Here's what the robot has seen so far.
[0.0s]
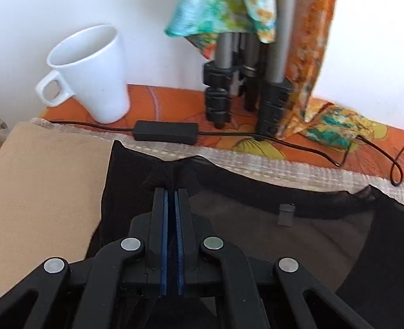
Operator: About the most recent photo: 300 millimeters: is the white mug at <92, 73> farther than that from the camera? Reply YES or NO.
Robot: NO
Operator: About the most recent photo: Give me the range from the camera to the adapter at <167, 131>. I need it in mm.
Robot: 245 millimeters
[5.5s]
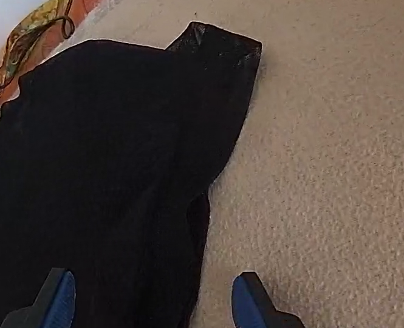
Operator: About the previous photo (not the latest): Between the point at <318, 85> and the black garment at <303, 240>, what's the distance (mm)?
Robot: 161 millimeters
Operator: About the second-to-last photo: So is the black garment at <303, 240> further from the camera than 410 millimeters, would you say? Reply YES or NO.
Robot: NO
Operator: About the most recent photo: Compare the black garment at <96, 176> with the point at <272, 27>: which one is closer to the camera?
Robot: the point at <272, 27>
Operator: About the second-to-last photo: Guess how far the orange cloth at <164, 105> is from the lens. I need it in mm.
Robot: 284 millimeters
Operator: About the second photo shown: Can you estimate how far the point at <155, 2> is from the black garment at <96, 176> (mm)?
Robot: 108 millimeters
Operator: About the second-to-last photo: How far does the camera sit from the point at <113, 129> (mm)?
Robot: 259 millimeters
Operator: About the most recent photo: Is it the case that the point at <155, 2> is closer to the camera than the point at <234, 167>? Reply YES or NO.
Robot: NO
